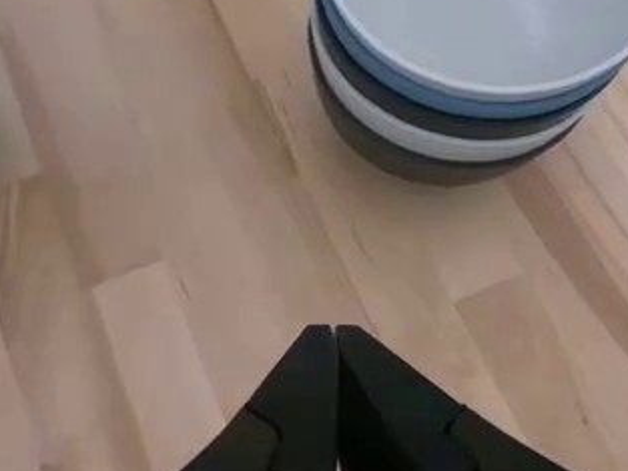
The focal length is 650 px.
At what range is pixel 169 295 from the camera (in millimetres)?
350

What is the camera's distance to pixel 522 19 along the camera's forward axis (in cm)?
33.5

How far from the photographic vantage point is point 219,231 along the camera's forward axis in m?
0.366

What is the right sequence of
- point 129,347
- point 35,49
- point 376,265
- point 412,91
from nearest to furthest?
1. point 412,91
2. point 129,347
3. point 376,265
4. point 35,49

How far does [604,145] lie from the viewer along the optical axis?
0.413m

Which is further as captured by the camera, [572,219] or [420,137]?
[572,219]

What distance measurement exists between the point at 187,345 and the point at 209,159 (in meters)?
0.112

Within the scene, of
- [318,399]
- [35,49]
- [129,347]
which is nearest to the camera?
[318,399]

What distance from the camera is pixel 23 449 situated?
314 millimetres

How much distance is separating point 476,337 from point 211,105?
20.6 cm

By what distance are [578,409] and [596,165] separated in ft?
0.494

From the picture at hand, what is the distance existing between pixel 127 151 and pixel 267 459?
0.342m

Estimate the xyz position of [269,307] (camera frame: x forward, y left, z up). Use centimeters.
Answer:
(35.3, 2.4, -3.9)

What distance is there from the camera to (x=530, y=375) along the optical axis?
35.2 centimetres

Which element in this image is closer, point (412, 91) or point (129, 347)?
point (412, 91)

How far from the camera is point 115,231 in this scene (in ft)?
1.184

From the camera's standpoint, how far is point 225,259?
36.0cm

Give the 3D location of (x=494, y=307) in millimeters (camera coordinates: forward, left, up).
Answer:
(365, -99, -40)

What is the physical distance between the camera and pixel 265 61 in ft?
1.355

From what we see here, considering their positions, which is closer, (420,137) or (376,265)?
(420,137)

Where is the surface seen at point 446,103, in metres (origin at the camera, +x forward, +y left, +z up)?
(0.273, -0.054, 0.055)

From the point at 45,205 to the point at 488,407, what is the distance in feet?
0.876

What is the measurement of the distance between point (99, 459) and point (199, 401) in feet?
0.184
